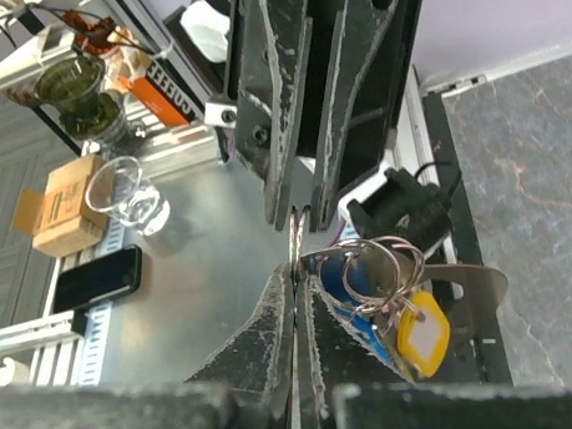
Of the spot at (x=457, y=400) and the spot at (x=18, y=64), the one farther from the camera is the spot at (x=18, y=64).
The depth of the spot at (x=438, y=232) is 480 mm.
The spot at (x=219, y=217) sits 755 mm from the camera.
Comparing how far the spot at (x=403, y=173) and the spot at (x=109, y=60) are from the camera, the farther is the spot at (x=109, y=60).
